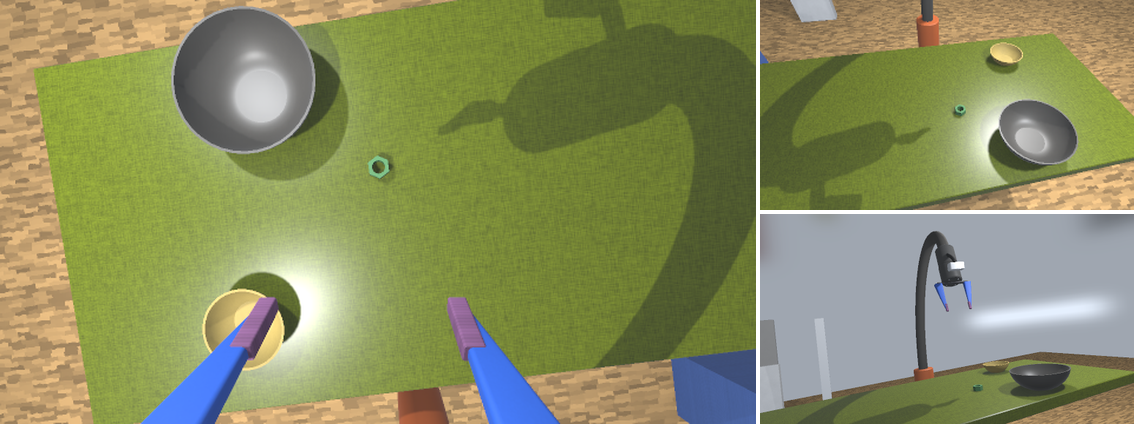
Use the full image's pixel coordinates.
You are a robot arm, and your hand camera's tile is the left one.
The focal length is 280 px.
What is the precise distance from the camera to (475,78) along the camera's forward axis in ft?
1.22

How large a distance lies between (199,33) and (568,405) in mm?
1623

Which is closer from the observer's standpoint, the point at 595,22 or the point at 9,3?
the point at 595,22

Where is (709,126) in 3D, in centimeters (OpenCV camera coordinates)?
(42.9, -11.1, 36.5)

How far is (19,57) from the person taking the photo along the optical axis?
1.17 meters

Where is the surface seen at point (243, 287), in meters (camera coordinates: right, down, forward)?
(-0.184, 0.103, 0.388)

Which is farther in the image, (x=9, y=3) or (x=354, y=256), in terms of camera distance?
(x=9, y=3)

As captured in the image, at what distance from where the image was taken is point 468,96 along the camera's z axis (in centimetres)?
37.2

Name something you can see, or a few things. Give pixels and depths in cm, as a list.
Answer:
- nut (381, 160): 36.4 cm
- bowl (231, 315): 38.3 cm

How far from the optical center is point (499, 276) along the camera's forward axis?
378mm

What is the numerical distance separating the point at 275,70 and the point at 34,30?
160.3cm

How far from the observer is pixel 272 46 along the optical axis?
14.16 inches

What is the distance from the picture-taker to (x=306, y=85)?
0.35 m

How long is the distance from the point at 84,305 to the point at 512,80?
661mm

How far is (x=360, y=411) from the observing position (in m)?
1.17

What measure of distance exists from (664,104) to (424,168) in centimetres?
32.0

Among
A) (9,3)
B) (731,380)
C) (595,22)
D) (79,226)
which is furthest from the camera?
(9,3)

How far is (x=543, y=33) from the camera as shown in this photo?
367mm
